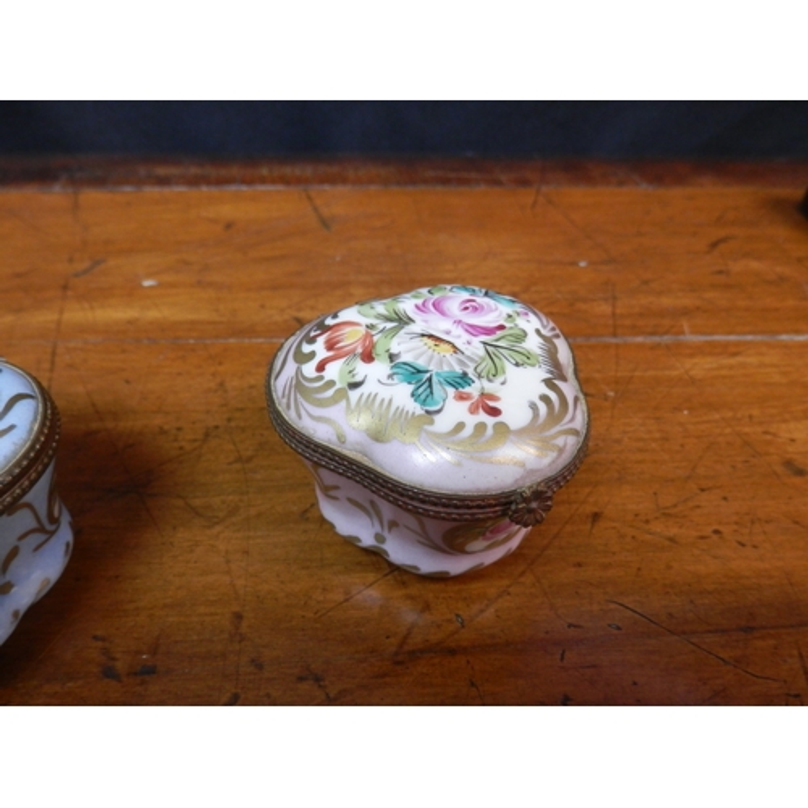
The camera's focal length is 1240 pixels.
What's the depth of the porcelain lidded box @ (432, 424) in this frame (millimeters)? Format: JSON
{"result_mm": 223}
How wide must the gripper open to fit around the porcelain lidded box @ (432, 424) (millimeters)? Format: JSON
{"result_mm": 60}
